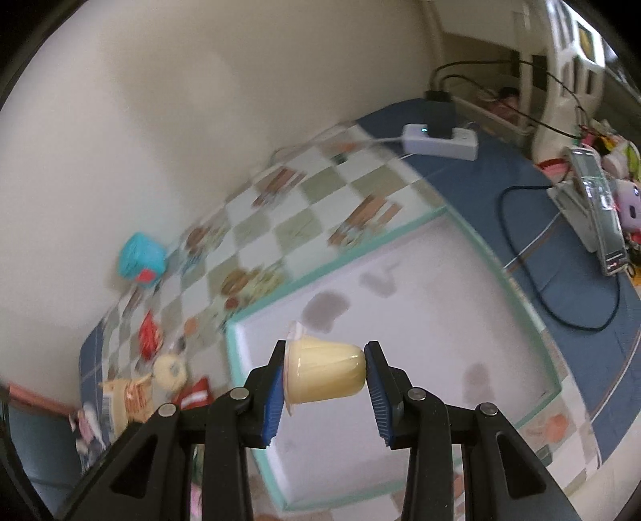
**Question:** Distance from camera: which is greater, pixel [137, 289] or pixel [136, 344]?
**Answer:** That would be pixel [137, 289].

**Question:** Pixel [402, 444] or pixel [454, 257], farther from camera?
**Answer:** That would be pixel [454, 257].

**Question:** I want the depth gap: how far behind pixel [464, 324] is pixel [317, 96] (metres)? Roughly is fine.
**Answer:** 0.15 m more distance.

